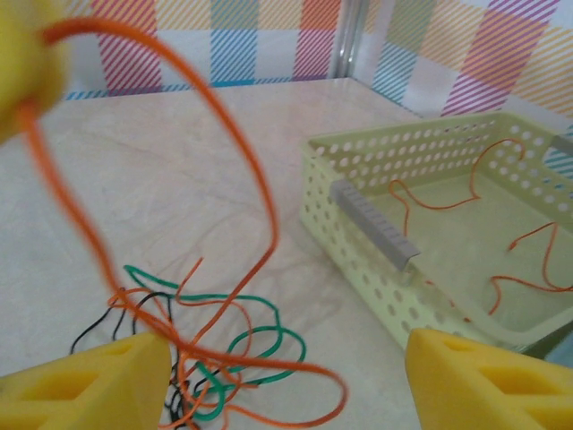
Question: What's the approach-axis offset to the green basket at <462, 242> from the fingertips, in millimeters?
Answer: 224 mm.

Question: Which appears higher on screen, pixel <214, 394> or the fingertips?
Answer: The fingertips.

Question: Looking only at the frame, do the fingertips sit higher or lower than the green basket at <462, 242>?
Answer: Lower.

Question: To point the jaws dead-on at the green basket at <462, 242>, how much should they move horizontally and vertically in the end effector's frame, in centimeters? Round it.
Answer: Right 17 cm; down 10 cm.

